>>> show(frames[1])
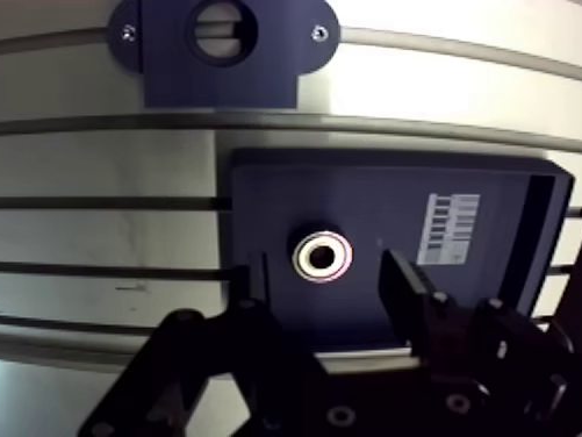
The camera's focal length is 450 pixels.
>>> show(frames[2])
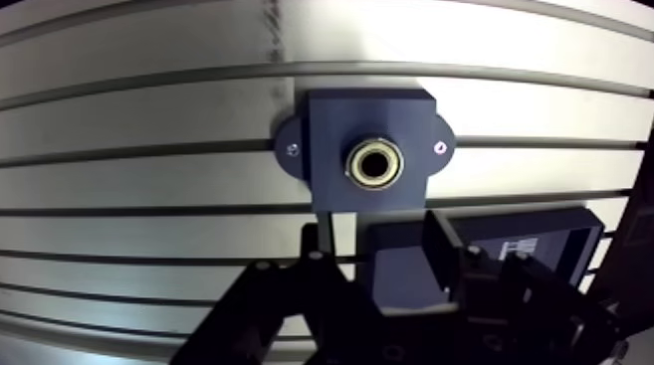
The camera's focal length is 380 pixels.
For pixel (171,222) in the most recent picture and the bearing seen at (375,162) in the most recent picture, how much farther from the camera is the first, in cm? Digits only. 4.7
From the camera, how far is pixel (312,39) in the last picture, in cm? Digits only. 21.5
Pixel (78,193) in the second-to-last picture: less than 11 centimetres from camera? no
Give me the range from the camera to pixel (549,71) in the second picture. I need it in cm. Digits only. 22.9
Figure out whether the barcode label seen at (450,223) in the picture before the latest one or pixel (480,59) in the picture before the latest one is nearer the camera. pixel (480,59) in the picture before the latest one
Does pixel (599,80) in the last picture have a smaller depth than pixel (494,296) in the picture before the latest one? yes
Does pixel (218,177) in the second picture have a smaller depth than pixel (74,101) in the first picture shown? no
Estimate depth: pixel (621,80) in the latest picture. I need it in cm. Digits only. 23.2
